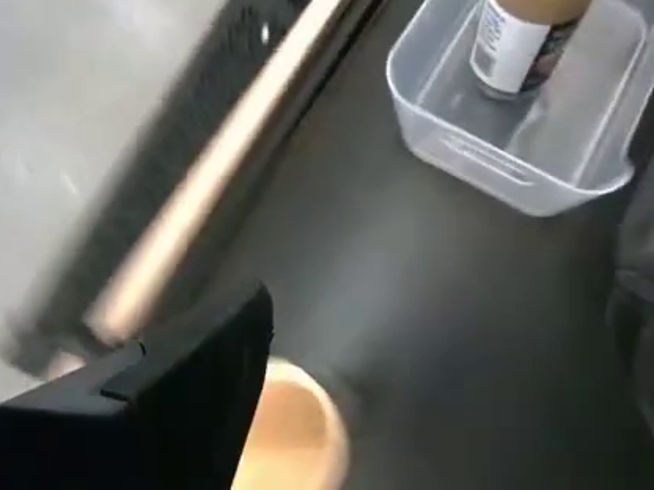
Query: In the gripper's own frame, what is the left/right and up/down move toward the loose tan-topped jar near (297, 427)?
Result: Move 2.0 inches left and 4.2 inches down.
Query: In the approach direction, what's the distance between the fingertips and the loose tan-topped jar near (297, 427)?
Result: Around 3.0 inches forward.
